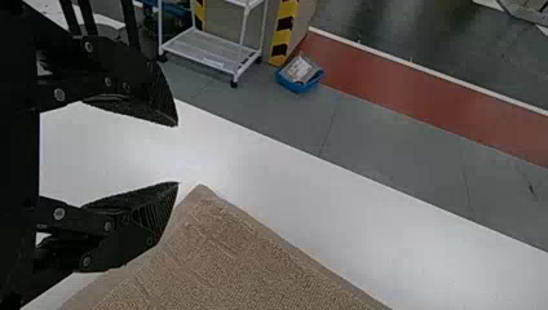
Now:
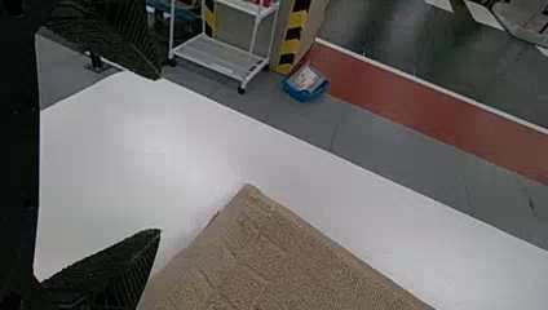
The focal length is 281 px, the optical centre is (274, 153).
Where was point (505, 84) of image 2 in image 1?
[505, 67]
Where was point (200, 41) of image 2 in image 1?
[191, 36]
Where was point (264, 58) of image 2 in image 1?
[256, 50]
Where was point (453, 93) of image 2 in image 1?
[451, 78]
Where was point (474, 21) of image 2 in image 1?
[473, 2]
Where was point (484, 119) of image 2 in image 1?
[483, 103]
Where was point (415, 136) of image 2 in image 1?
[413, 124]
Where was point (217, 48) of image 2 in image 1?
[207, 42]
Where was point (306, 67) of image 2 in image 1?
[299, 58]
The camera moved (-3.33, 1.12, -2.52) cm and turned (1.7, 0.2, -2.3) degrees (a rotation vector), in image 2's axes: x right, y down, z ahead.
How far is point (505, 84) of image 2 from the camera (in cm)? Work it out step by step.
Same point in image 1: (505, 67)
Lens distortion: small
Corrected for the turn = (505, 67) rotated by (-1.7, -0.2, 2.3) degrees = (505, 85)
Parallax in y = 85 - 84 = 1 px, too small to triangulate
Depth by eye ≈ 311.6 cm
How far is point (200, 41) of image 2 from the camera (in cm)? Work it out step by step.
Same point in image 1: (191, 36)
Lens distortion: small
Corrected for the turn = (191, 36) rotated by (-1.7, -0.2, 2.3) degrees = (195, 42)
Parallax in x = 195 - 200 = -5 px, too small to triangulate
Depth by eye ≈ 202.1 cm
